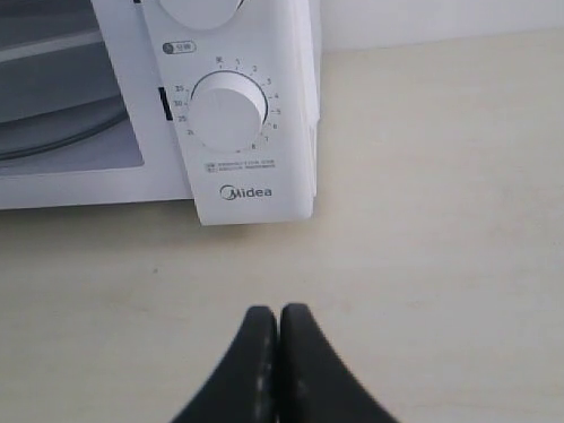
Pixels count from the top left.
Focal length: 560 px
Input: Which is further into the scene, the point at (417,299) or the spot @ (9,72)?
Output: The spot @ (9,72).
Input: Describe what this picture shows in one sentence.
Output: A white Midea microwave with round control dials sits on a pale wood-look surface, with the dark tips of a gripper visible at the bottom edge.
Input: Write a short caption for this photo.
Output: A robot gripper faces a white microwave on a light surface.
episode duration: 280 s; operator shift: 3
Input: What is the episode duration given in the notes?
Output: 280 seconds
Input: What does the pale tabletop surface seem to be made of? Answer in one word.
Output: Wood
